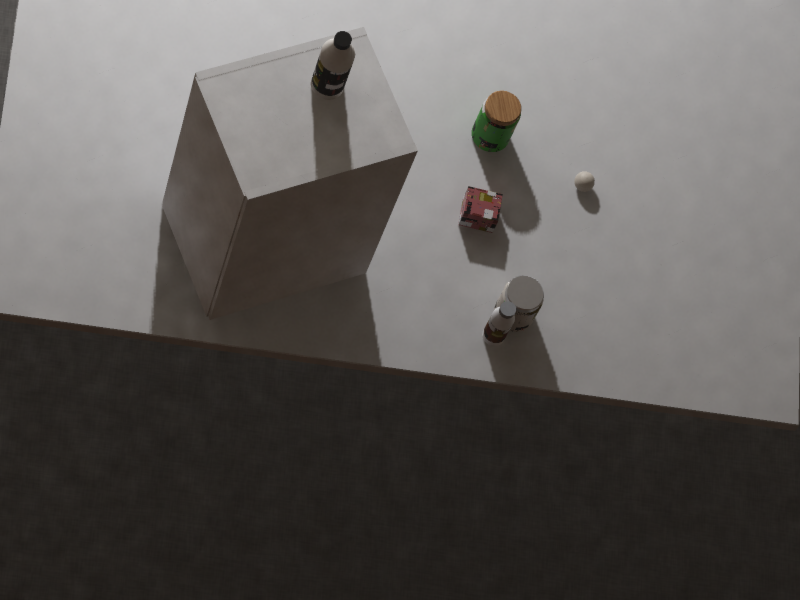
If you measured straight from the bottle located at (x=333, y=66) to the ball located at (x=584, y=181) with a ruler, what would you get? (Unit: m) Tell me briefly.
Answer:
Around 0.85 metres, point to point.
Is the bottle located at (x=333, y=66) more distant from the camera than 2 metres? True or false?
Answer:
true
Estimate how far from the lens the spot at (x=490, y=224) is. (Unit: m) Tell me briefly.
Answer:
I'd estimate 5.49 metres.
Where along the depth axis is the ball located at (x=584, y=181), counting from the camera? (Unit: m) Tell me briefly.
Answer:
It's 5.57 metres away.
Is the spot at (x=177, y=370) nearer to the camera than the spot at (x=329, y=255), or the other way round? Tell me briefly.
Answer:
The spot at (x=329, y=255), I think.
Which lies at a shorter distance from the camera: the spot at (x=91, y=369) or the spot at (x=184, y=242)? Tell me briefly.
Answer:
Should be the spot at (x=184, y=242).
Need depth of the jar located at (x=523, y=300) from the camera. (Unit: m) Tell me briefly.
Answer:
5.37 metres.
Tell me the distance from the viewpoint to the spot at (x=204, y=282). (Unit: m) Tell me briefly.
Answer:
5.29 metres, roughly.
